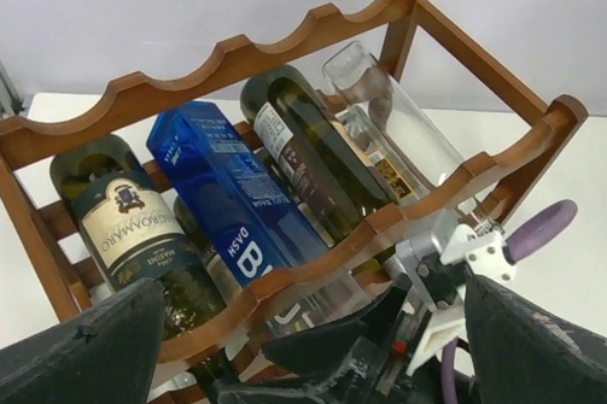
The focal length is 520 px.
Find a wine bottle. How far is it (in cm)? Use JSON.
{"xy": [342, 187], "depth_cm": 45.6}
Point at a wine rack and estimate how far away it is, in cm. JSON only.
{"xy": [11, 142], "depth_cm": 35.4}
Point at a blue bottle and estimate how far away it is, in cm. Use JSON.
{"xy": [260, 232], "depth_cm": 40.4}
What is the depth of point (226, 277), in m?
0.431
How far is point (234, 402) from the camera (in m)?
0.311
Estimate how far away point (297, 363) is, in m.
0.355
